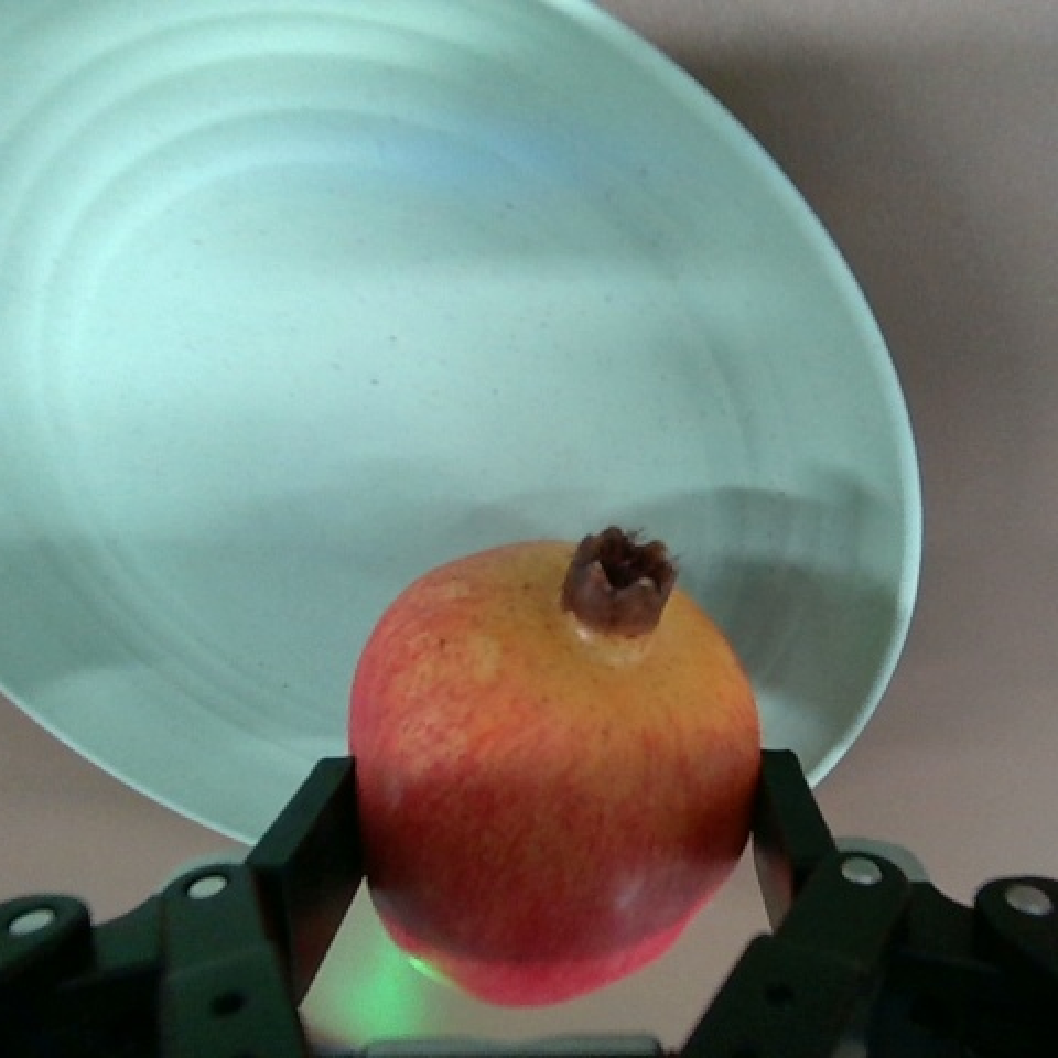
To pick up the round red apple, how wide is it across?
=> approx. 6.4 cm
